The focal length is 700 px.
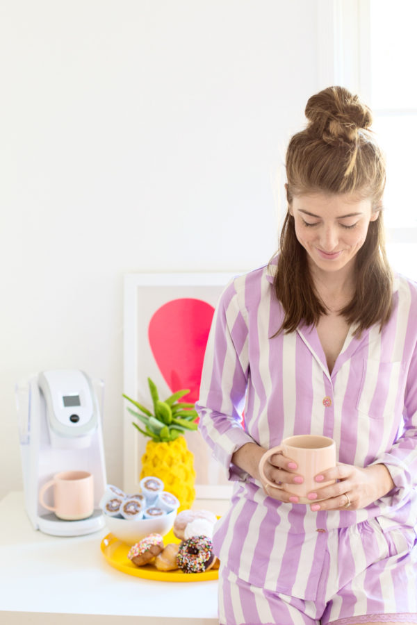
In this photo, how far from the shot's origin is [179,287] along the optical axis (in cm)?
171

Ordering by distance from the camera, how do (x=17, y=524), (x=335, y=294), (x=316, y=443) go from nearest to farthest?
(x=316, y=443), (x=335, y=294), (x=17, y=524)

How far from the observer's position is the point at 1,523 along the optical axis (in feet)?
5.10

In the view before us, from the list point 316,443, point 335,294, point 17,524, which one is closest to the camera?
point 316,443

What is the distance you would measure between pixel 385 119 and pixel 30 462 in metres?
1.16

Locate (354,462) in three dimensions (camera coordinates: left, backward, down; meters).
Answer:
(-0.21, -1.03, 0.22)

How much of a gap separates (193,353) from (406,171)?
0.69 meters

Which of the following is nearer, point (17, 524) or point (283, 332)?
point (283, 332)

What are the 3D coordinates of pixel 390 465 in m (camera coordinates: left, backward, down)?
(-0.26, -1.01, 0.22)

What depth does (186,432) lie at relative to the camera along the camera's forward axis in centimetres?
171

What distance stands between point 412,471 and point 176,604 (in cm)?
47

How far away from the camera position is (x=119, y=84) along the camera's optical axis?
1.70m

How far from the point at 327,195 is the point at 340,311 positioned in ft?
0.67

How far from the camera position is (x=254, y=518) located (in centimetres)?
106

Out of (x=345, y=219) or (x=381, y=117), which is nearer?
(x=345, y=219)

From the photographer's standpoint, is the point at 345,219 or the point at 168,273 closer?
the point at 345,219

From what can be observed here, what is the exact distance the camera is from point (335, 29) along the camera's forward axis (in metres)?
1.62

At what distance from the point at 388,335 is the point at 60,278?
37.4 inches

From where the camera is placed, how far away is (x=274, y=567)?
101cm

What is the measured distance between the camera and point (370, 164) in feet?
3.19

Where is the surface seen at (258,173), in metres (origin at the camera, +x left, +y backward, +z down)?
(-0.12, -1.68, -0.33)

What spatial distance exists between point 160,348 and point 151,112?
570 mm

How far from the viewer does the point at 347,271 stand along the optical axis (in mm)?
1106
